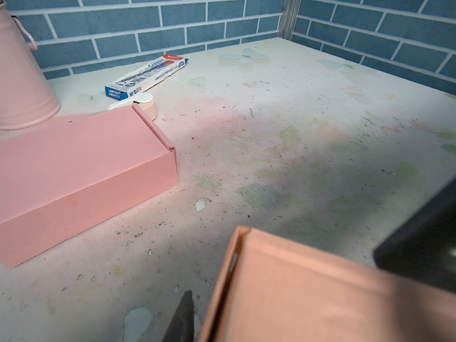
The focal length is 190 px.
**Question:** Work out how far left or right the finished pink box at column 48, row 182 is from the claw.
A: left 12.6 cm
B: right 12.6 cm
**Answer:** A

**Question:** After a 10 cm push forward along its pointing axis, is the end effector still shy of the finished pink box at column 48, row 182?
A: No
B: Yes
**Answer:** A

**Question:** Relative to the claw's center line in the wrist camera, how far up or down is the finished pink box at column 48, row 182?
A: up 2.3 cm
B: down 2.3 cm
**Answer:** A

